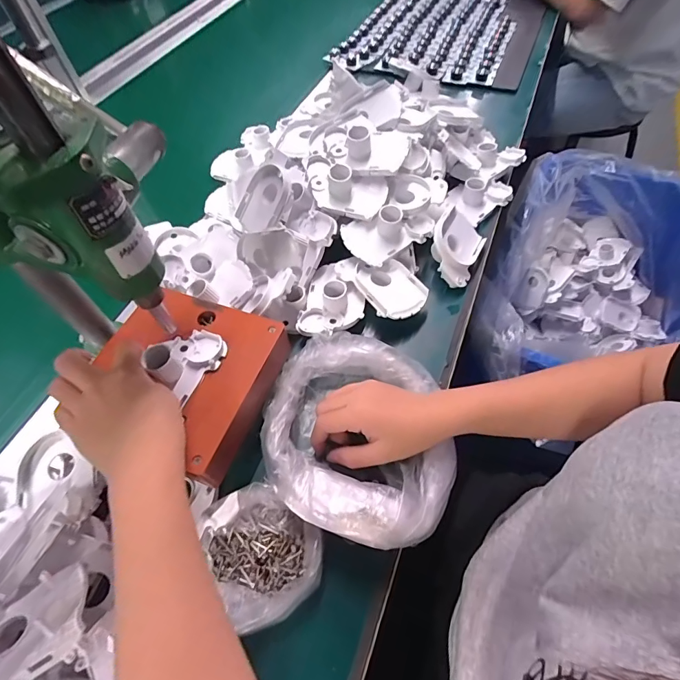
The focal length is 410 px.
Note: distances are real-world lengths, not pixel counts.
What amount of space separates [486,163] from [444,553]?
0.522 meters

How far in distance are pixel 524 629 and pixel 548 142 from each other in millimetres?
1181

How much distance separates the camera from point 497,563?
1.114ft

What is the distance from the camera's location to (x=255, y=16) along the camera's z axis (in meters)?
1.315

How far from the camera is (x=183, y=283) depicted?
18.96 inches

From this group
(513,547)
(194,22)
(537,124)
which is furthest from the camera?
(537,124)

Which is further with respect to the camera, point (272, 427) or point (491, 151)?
point (491, 151)

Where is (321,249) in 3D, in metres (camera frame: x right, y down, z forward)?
(-0.021, -0.102, 0.458)

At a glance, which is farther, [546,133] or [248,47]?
[248,47]

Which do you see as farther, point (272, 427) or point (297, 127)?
point (297, 127)

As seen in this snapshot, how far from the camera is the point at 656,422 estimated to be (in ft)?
0.787

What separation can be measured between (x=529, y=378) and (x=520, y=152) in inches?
14.18

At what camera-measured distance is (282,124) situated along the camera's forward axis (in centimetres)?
62.0

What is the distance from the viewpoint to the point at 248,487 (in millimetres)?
345

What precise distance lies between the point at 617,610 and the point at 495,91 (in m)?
0.768

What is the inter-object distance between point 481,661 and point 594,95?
1.192 meters

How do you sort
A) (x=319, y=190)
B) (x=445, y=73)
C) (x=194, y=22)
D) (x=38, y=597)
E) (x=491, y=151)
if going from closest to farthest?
(x=38, y=597) → (x=319, y=190) → (x=491, y=151) → (x=445, y=73) → (x=194, y=22)

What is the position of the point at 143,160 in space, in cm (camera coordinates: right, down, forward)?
(-13.7, -12.5, 28.2)

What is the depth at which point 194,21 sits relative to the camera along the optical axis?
0.941m

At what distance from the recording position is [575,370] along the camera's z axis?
1.245 ft

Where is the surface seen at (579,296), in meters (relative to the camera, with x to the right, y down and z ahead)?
(0.501, -0.091, 0.847)

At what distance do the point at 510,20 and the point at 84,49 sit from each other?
1039 millimetres

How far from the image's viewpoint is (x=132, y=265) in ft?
0.849
